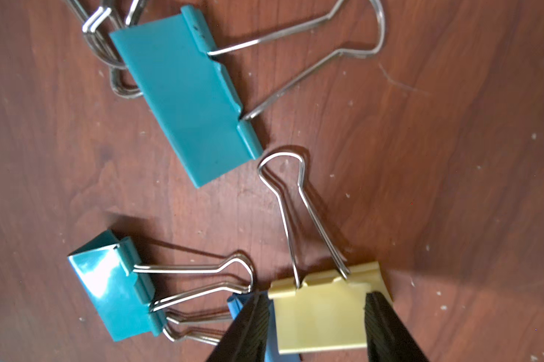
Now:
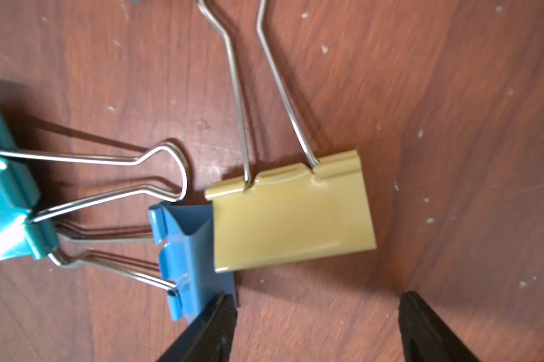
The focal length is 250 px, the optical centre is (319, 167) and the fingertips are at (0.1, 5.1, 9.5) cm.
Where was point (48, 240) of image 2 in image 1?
[161, 321]
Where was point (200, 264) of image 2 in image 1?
[268, 345]
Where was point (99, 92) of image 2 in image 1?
[192, 222]
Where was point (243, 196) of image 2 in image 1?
[295, 297]
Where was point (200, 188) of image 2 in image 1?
[262, 280]
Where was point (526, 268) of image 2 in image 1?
[534, 346]
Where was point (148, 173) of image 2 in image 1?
[225, 272]
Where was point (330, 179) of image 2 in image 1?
[359, 282]
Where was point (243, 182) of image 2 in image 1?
[294, 286]
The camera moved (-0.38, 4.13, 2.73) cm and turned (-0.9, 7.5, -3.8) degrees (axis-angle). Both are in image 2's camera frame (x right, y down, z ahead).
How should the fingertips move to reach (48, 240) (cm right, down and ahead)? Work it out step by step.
Match in image 1: (161, 321)
Lens distortion: small, but non-square pixels can throw off triangulation
Depth ≈ 9.2 cm
Right of the camera ≈ -10.0 cm
Down from the camera ≈ 2.5 cm
From the fingertips = (right, down, depth) - fingertips = (-10.0, 2.5, 9.2) - (0.1, 5.1, 9.5) = (-10.1, -2.6, -0.3) cm
Is that point where the fingertips would close? no
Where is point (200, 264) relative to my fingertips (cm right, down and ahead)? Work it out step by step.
Match in image 1: (268, 345)
Lens distortion: small, but non-square pixels can throw off triangulation
Depth ≈ 8.3 cm
Right of the camera ≈ -3.9 cm
Down from the camera ≈ 3.0 cm
From the fingertips = (right, down, depth) - fingertips = (-3.9, 3.0, 8.3) - (0.1, 5.1, 9.5) = (-4.0, -2.1, -1.2) cm
Is that point where the fingertips would close? no
